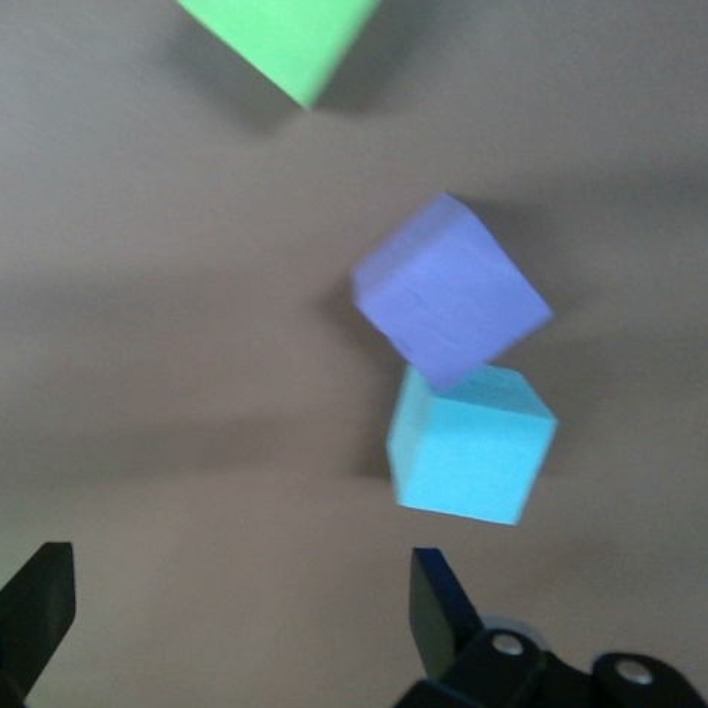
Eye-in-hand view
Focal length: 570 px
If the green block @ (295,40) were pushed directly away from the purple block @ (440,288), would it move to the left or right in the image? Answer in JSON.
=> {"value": "left"}
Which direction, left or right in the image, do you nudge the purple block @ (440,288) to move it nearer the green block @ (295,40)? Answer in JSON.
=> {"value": "left"}
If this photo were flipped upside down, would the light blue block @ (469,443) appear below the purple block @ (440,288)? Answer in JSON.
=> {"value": "no"}
